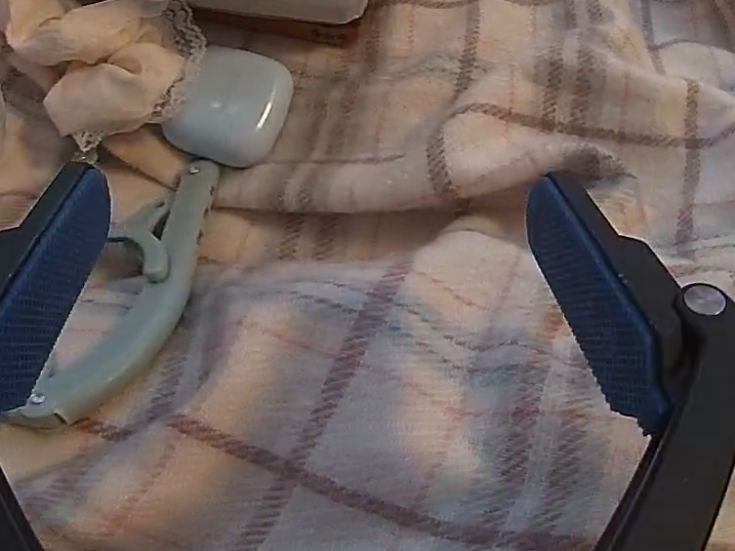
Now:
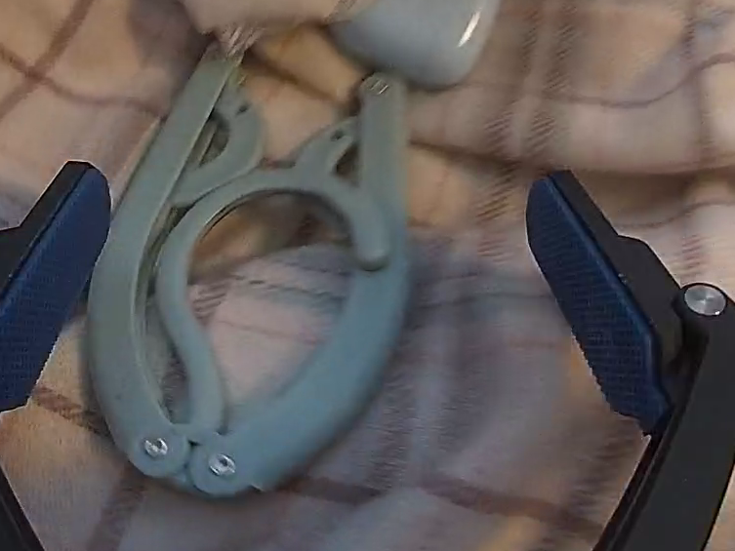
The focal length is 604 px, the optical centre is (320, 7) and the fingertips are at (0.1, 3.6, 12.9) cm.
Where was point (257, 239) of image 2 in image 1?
[101, 276]
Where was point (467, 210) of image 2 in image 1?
[265, 254]
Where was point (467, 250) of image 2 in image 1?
[233, 272]
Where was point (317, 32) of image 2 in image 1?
[153, 134]
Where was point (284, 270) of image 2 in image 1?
[109, 294]
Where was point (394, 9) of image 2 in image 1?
[198, 111]
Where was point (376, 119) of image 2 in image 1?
[185, 192]
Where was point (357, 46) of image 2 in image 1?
[176, 141]
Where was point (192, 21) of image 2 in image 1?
[59, 132]
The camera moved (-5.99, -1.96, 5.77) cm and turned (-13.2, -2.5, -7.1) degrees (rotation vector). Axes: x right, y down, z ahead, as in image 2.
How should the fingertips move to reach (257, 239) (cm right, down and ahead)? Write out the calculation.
Same point in image 1: (101, 276)
Lens distortion: too large to triangulate
Depth ≈ 14.5 cm
Right of the camera ≈ -1.6 cm
Down from the camera ≈ 5.9 cm
Offset = (right, down, depth) − fingertips = (-1.6, 5.9, 14.5) − (0.1, 3.6, 12.9) = (-1.7, 2.3, 1.6) cm
Would the fingertips close on that exact spot? no
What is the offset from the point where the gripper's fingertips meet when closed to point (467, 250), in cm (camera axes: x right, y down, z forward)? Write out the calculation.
Same point in image 1: (233, 272)
Lens distortion: too large to triangulate
Depth ≈ 13.2 cm
Right of the camera ≈ 3.5 cm
Down from the camera ≈ 5.8 cm
Offset = (right, down, depth) − fingertips = (3.5, 5.8, 13.2) − (0.1, 3.6, 12.9) = (3.4, 2.2, 0.3) cm
Would the fingertips close on that exact spot? no
